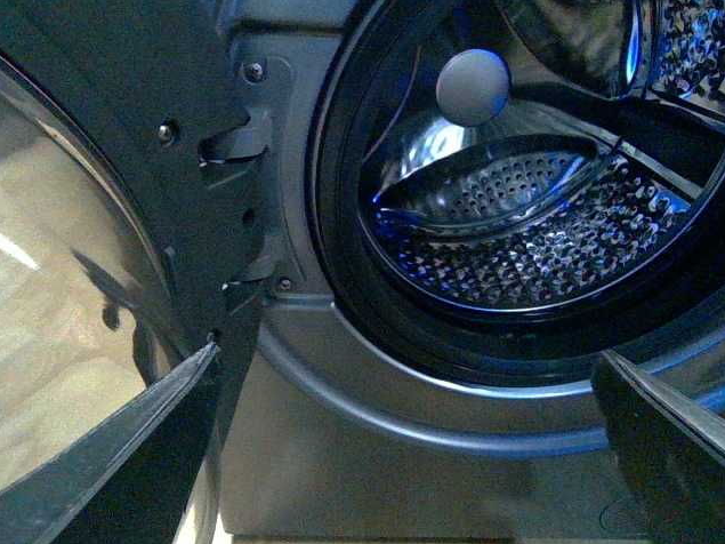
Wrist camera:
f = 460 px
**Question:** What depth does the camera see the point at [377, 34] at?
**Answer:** Roughly 0.251 m.

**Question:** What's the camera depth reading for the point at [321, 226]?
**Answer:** Roughly 0.319 m.

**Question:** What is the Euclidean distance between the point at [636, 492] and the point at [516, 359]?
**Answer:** Roughly 0.372 m.

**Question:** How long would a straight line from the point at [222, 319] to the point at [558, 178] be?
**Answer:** Roughly 0.605 m.

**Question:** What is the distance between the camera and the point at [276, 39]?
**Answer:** Roughly 0.255 m.

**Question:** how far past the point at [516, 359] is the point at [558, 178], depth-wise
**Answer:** Roughly 0.267 m.

